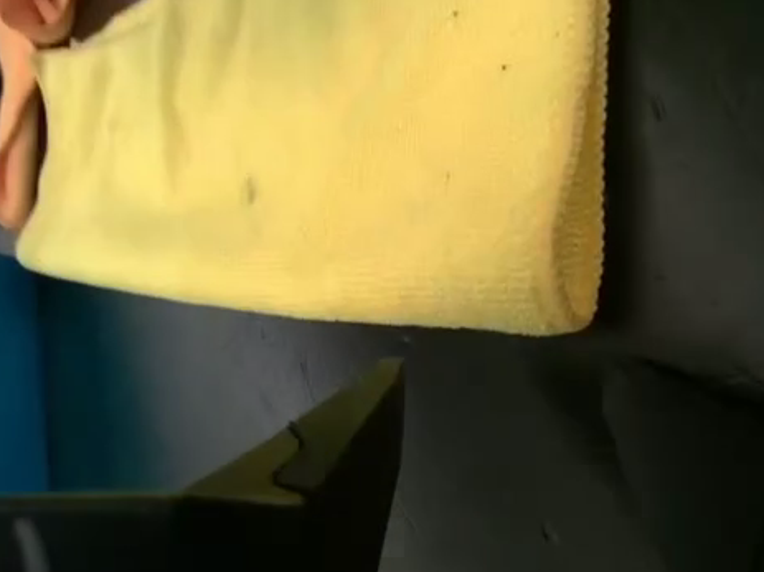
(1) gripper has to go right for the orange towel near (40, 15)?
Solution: no
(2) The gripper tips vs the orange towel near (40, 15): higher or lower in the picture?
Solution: lower
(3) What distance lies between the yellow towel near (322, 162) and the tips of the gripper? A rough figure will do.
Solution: 9 centimetres
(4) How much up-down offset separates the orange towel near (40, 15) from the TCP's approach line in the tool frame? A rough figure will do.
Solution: up: 11 centimetres
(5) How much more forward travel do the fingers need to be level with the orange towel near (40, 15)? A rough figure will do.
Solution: 28 centimetres
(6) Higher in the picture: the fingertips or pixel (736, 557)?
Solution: the fingertips
